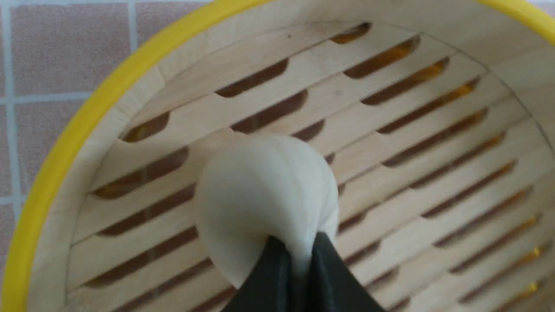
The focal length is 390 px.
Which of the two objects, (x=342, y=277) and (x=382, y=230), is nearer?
(x=342, y=277)

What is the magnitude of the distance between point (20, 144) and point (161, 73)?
0.226 ft

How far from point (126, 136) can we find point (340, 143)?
0.077 metres

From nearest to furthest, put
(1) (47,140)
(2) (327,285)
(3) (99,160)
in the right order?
(2) (327,285), (3) (99,160), (1) (47,140)

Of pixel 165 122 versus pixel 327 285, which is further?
pixel 165 122

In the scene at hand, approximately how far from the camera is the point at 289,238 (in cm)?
10.6

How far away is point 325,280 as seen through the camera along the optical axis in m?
0.087

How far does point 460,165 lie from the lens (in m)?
0.163

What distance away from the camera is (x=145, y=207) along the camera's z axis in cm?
13.6

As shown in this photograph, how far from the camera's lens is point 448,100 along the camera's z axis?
0.532ft

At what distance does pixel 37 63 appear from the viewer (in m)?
0.153

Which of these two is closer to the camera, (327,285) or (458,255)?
(327,285)

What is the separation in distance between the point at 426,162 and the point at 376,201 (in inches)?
1.05

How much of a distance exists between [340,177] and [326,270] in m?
0.063

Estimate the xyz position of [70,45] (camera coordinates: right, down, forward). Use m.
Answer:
(-0.083, -0.046, 0.156)

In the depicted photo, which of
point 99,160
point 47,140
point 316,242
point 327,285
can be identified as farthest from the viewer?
point 47,140

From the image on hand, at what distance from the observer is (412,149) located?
0.159 m

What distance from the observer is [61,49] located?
155 mm

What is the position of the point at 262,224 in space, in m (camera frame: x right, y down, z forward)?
(-0.005, 0.018, 0.113)

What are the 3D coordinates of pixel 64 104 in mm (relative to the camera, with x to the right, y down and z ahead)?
(-85, -22, 155)

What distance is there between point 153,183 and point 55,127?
5.2 cm

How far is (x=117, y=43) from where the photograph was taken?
0.159 metres

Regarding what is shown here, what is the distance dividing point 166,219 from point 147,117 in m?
0.036
